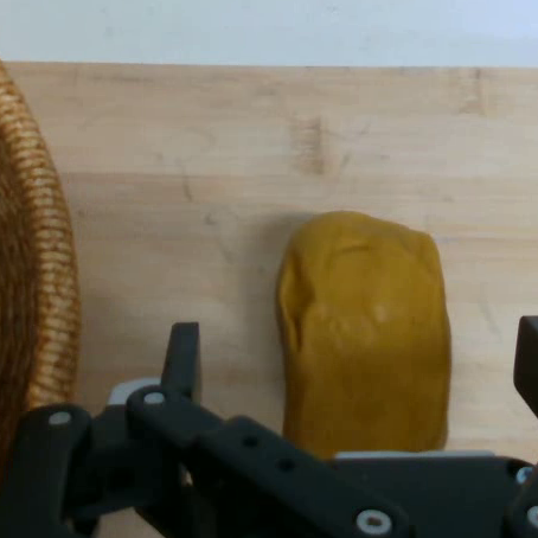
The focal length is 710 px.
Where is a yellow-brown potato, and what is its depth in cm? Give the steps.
Position in the image: (363, 319)
Opposite edges: (282, 338), (449, 327)
Size in pixels = sqrt((449 - 282)**2 + (338 - 327)**2) = 167 px
Real size ~ 5.0 cm
Distance from the camera = focal length * real size / size in pixels = 710 * 5.0 / 167 = 21.3 cm
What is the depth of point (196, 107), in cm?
27.5
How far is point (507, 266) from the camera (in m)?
0.27
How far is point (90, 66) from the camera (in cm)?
27.7
